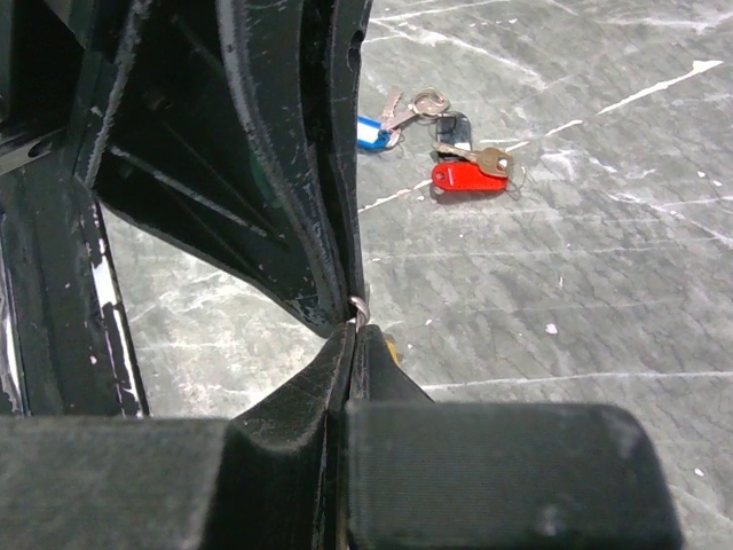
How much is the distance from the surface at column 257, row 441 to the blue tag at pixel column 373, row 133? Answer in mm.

307

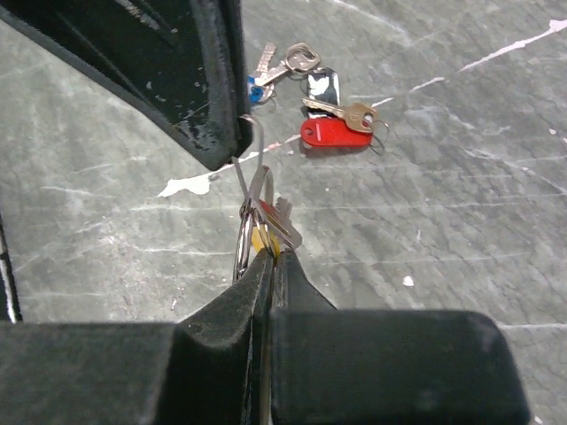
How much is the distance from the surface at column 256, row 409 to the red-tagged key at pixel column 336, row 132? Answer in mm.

207

